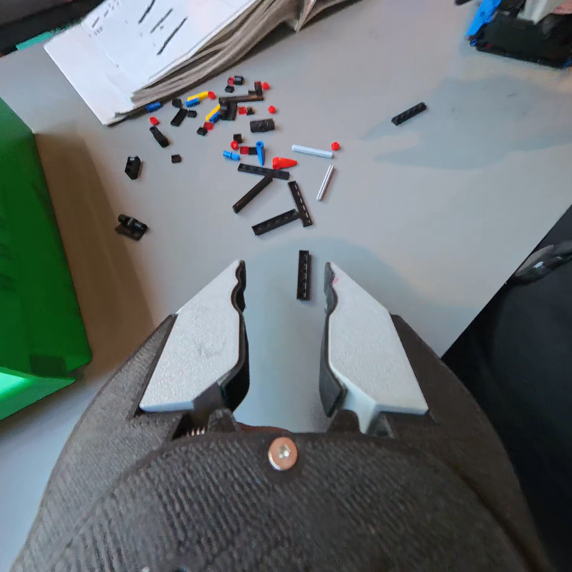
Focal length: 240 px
Depth check: which is nearer the camera, the black strip seen at (304,275) or the spot at pixel (96,10)? -> The black strip seen at (304,275) is nearer.
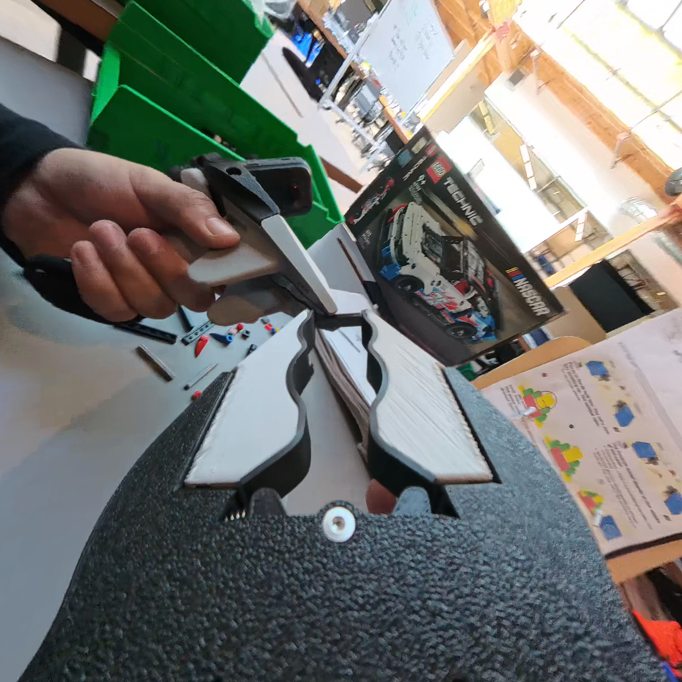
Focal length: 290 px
Depth check: which is nearer the camera, the open booklet seen at (350,369) or the spot at pixel (633,260)? -> The open booklet seen at (350,369) is nearer.
